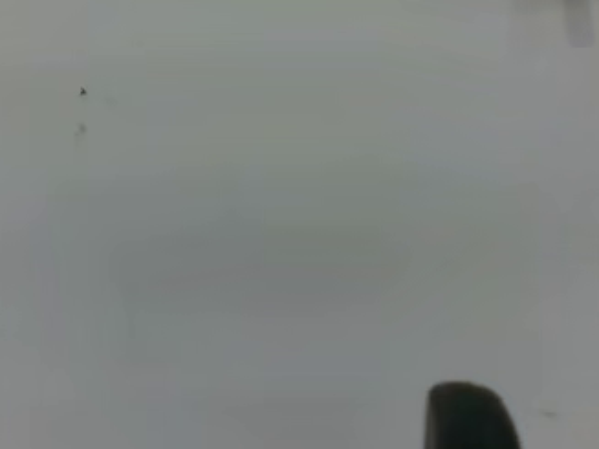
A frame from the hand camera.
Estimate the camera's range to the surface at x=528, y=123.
The camera is 0.527 meters from the surface at x=528, y=123.

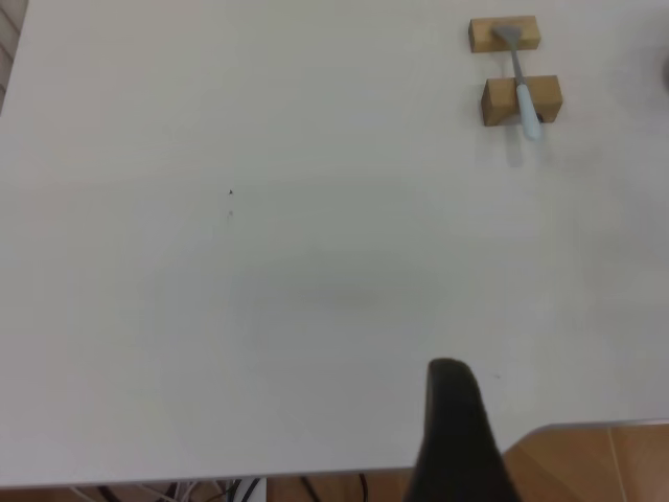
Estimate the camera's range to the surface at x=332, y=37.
The camera is 0.604 meters from the surface at x=332, y=37.

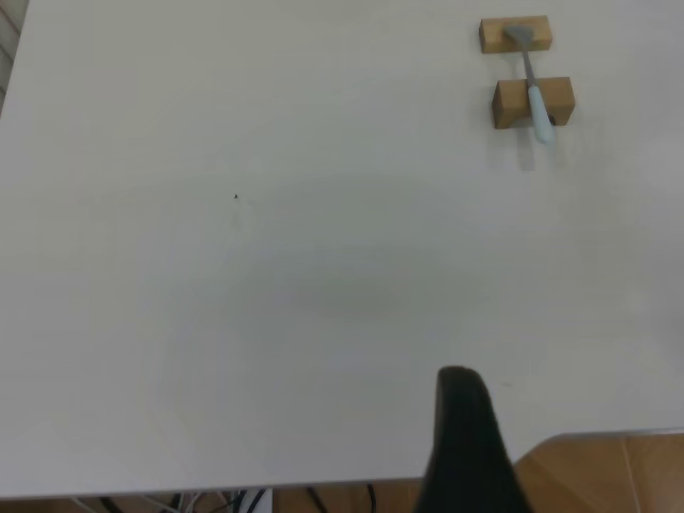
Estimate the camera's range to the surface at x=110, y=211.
The camera is 0.536 meters from the surface at x=110, y=211.

